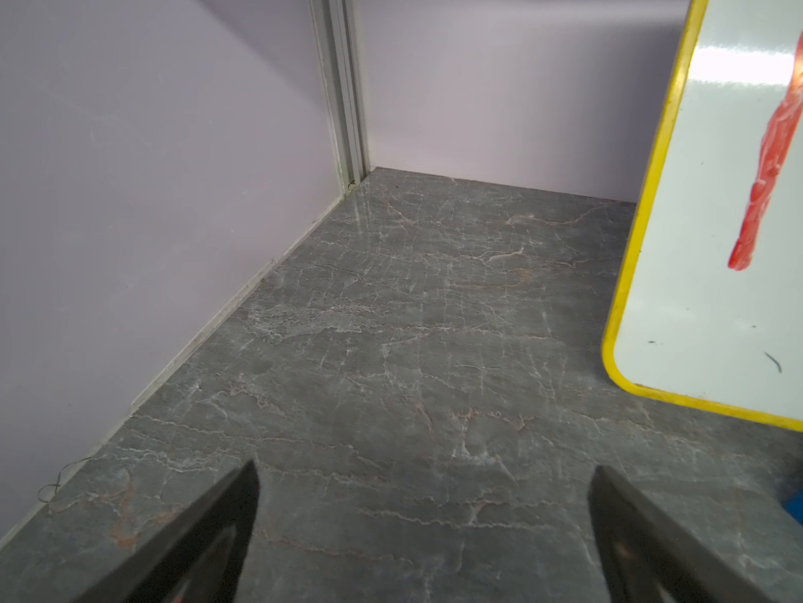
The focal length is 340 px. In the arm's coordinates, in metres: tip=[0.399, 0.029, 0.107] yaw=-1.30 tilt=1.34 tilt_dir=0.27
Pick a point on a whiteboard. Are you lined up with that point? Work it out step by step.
Whiteboard: pixel (757, 332)
Going straight down, the gripper lands at: (414, 580)
Gap right in the image ≈ 0.177 m
Gap up in the image ≈ 0.082 m
Image right, in the arm's axes = (cos(yaw), sin(yaw)) = (cos(-1.30), sin(-1.30)) = (0.267, -0.964)
Image up, in the arm's axes = (-sin(yaw), cos(yaw)) = (0.964, 0.267)
Move = gap right * image right + gap up * image up = 0.177 * (0.267, -0.964) + 0.082 * (0.964, 0.267) = (0.126, -0.149) m
Target = tip + move = (0.399, 0.029) + (0.126, -0.149) = (0.525, -0.120) m
Distance to move = sqrt(0.126^2 + (-0.149)^2) = 0.195 m
Lined up (within 0.02 m)? 0.195 >= 0.02, so no
